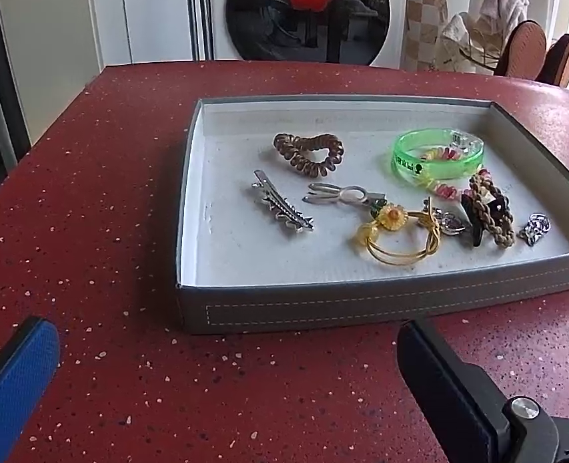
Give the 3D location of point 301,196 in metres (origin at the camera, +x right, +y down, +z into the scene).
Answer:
(0.012, -0.024, 0.285)

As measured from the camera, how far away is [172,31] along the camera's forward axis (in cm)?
111.6

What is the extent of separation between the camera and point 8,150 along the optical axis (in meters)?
0.987

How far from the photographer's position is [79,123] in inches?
14.94

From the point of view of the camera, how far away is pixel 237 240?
0.828ft

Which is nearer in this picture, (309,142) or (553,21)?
(309,142)

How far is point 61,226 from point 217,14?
1041 mm

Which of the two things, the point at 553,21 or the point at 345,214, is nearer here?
the point at 345,214

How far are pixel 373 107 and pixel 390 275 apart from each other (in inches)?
7.20

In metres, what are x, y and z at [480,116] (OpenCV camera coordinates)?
(0.200, -0.110, 0.370)

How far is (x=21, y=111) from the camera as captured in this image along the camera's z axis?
92.0 centimetres

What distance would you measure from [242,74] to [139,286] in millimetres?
334

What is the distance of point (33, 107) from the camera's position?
919 millimetres

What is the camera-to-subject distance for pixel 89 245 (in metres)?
0.248

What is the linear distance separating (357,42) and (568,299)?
3.719ft

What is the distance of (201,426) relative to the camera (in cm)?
16.4

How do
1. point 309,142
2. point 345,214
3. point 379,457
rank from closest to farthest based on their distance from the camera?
point 379,457 → point 345,214 → point 309,142

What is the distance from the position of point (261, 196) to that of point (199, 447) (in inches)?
6.86

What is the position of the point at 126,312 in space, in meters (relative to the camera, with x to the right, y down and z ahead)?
(-0.085, 0.045, 0.209)

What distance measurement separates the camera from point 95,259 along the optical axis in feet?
0.780

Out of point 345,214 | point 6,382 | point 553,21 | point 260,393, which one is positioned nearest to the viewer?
point 6,382

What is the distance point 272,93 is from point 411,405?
0.354 metres

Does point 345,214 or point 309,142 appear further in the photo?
point 309,142
